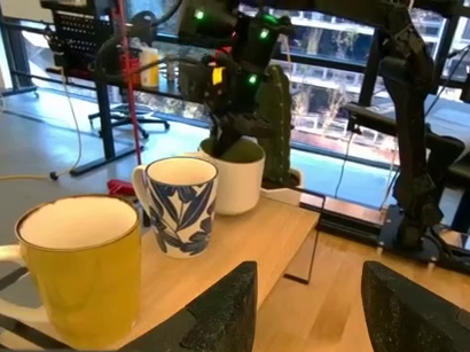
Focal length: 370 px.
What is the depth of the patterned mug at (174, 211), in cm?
47.4
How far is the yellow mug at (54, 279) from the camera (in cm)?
32.8
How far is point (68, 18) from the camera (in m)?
2.17
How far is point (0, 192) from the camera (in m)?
2.39
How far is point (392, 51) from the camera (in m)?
0.59
